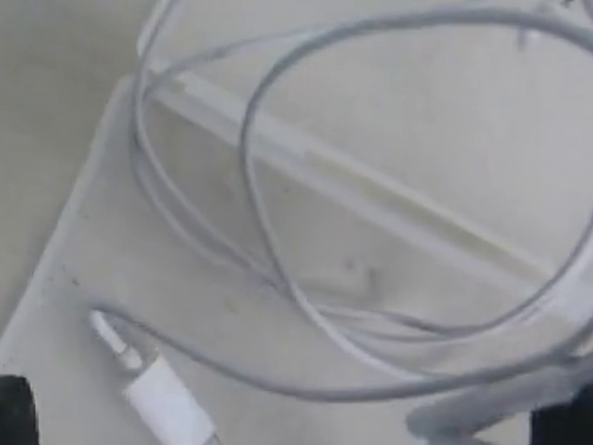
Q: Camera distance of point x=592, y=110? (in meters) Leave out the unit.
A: 0.146
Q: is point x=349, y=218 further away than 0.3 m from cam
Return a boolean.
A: false
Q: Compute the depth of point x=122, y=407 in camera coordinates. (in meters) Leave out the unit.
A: 0.159
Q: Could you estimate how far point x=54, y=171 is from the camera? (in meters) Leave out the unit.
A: 0.151
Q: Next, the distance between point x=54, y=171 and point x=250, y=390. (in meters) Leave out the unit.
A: 0.055
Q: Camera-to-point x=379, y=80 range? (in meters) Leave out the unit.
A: 0.146
